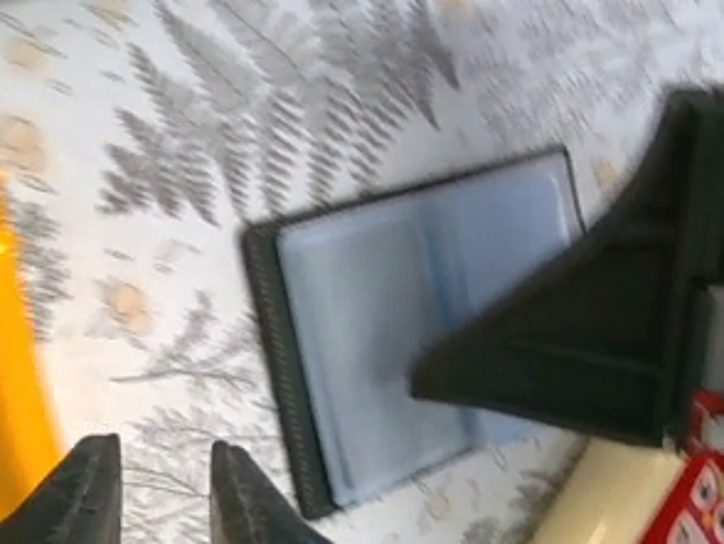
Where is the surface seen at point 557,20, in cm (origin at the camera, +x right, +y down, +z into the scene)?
(7.7, -10.1, 41.9)

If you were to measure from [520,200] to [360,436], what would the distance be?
117 millimetres

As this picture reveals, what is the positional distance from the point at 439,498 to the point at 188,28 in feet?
0.634

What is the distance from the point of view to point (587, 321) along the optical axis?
1.008 ft

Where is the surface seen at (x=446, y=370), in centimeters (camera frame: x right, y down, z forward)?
(2.7, 3.2, 32.4)

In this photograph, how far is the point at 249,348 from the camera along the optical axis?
32.0 centimetres

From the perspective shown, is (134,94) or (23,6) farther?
(134,94)

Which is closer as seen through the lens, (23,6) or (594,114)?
(23,6)

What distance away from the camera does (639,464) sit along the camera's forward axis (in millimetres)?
393

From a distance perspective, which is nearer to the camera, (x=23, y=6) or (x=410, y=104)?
(x=23, y=6)

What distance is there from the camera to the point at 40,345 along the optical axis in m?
0.274

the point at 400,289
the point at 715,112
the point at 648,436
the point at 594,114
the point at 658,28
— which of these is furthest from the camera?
the point at 658,28

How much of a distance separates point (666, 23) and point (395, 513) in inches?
9.95

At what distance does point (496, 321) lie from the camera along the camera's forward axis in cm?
31.6

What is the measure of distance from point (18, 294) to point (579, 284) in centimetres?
17.6

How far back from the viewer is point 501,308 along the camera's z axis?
0.315 m

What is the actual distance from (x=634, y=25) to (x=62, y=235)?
280 millimetres

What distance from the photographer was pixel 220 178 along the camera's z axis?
0.316m

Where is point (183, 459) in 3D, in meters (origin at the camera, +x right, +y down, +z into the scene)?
(-0.057, 0.060, 0.302)

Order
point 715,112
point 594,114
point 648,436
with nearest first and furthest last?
point 715,112 < point 648,436 < point 594,114

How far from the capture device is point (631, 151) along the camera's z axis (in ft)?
1.462

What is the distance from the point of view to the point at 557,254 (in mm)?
307

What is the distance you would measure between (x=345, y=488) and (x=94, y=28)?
0.572ft
